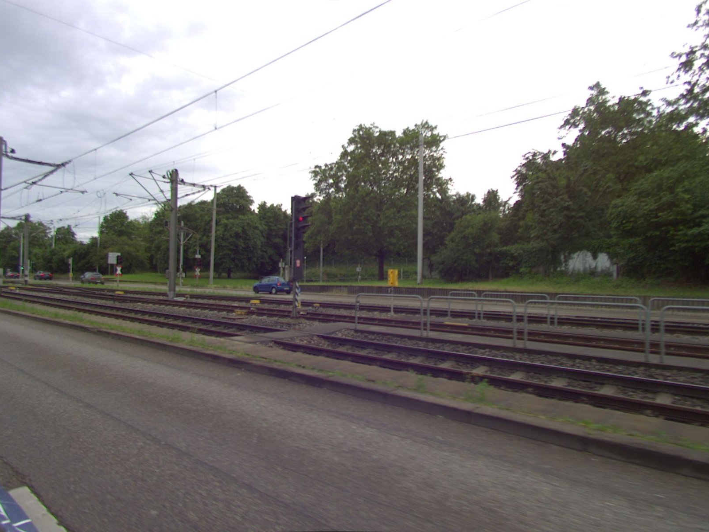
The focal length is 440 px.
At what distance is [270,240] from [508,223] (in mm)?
46531

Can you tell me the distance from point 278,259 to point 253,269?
25.2 feet

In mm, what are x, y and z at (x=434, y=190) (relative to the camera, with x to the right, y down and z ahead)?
(8306, -7611, 46198)

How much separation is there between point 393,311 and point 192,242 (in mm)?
55733

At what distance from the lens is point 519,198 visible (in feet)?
149

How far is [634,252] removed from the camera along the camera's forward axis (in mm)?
24909

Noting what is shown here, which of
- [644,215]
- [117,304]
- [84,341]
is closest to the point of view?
[84,341]

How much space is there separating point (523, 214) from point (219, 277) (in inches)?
1838

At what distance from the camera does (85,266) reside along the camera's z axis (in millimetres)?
76437

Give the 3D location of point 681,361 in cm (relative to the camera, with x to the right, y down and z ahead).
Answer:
(521, 148, 728)

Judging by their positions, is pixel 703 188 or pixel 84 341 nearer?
pixel 84 341

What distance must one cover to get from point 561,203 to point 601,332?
17.4 m

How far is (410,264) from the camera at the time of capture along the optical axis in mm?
75087

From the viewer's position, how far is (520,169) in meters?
43.1

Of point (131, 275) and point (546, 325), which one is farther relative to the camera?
point (131, 275)

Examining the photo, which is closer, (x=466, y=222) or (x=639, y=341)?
(x=639, y=341)

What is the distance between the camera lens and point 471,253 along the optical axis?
3124cm

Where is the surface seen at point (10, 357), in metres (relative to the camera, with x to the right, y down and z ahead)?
(-5.99, 1.54, 7.46)

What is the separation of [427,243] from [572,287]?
51.3 ft

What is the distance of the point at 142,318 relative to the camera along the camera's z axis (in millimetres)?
16757

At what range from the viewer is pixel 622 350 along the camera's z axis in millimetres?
8821

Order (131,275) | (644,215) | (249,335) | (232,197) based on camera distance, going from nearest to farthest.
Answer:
1. (249,335)
2. (644,215)
3. (232,197)
4. (131,275)

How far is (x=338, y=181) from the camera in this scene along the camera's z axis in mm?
42832
